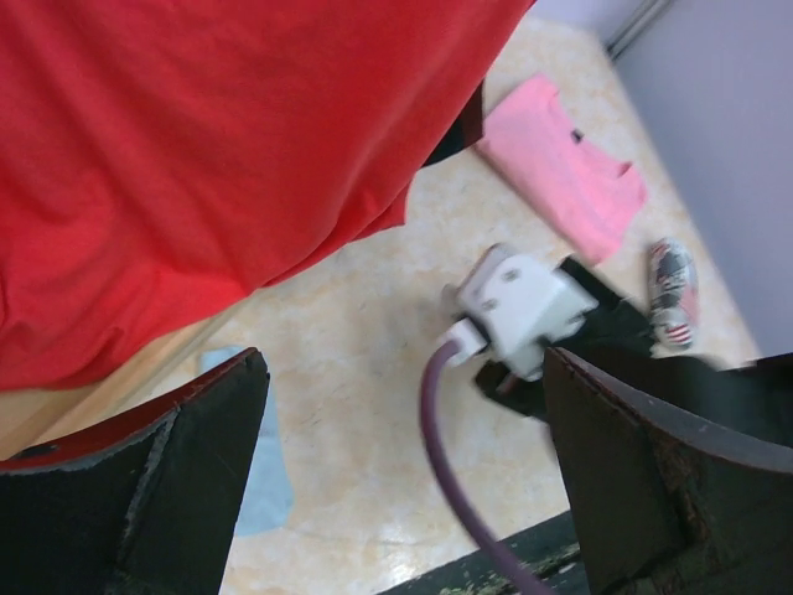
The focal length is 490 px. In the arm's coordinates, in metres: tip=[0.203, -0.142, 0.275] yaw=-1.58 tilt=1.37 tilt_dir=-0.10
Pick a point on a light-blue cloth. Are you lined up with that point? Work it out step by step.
Light-blue cloth: pixel (268, 496)
Going straight down, the gripper lands at: (267, 472)
Error right in the image ≈ 0.003 m
Error up in the image ≈ -0.017 m
Image right, in the arm's axes = (cos(yaw), sin(yaw)) = (cos(-1.58), sin(-1.58)) = (-0.009, -1.000)
Image up, in the arm's axes = (-sin(yaw), cos(yaw)) = (1.000, -0.009)
Move = error right · image right + error up · image up = 0.003 · (-0.009, -1.000) + (-0.017) · (1.000, -0.009) = (-0.017, -0.003) m
Goal = tip + move = (0.203, -0.142) + (-0.017, -0.003) = (0.186, -0.145) m
Distance to move = √((-0.017)² + (-0.003)²) = 0.017 m
Lined up (within 0.02 m)? 0.017 < 0.02, so yes
